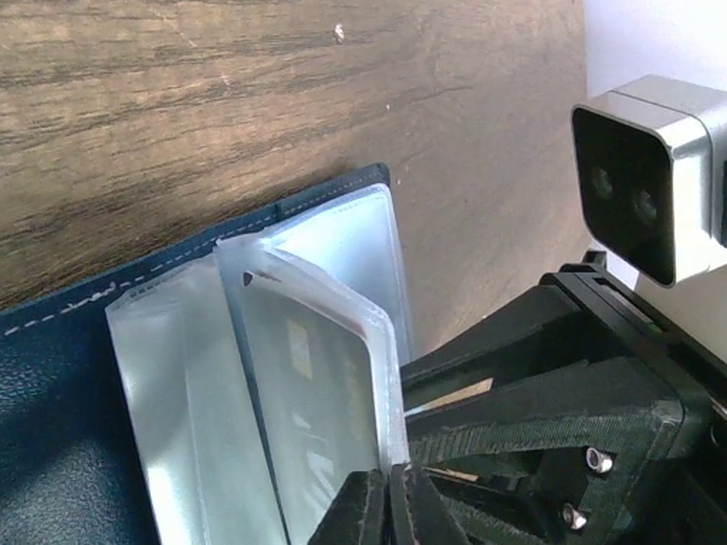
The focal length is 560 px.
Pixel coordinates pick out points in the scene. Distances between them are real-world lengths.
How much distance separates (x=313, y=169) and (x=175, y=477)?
0.094 meters

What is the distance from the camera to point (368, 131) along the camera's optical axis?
0.196 meters

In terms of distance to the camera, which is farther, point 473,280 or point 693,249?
point 473,280

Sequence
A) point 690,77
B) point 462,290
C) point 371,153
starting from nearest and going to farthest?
point 371,153
point 462,290
point 690,77

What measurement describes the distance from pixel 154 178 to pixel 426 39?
156mm

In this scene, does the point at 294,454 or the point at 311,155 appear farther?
the point at 311,155

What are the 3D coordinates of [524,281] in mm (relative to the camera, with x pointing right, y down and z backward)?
(107, 6, -367)

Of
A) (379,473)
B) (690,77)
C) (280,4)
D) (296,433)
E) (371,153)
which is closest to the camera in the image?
(379,473)

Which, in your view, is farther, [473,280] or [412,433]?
[473,280]

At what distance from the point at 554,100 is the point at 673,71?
20.3 centimetres

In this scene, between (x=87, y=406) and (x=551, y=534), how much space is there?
11.9 centimetres

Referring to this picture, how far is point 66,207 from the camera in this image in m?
0.105

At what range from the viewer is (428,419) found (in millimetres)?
131

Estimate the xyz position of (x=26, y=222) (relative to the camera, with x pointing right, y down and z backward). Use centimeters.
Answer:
(-5.8, -0.9, -9.8)

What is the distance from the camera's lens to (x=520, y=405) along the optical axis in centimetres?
13.0

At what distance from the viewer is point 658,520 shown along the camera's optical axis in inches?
5.49

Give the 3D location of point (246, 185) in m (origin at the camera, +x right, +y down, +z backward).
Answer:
(-0.030, -0.022, -0.145)

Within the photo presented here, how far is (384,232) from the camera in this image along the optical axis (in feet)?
0.622

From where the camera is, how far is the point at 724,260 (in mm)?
129

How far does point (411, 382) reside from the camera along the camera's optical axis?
152 mm

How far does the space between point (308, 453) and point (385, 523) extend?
48 millimetres

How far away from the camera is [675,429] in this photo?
12.5cm
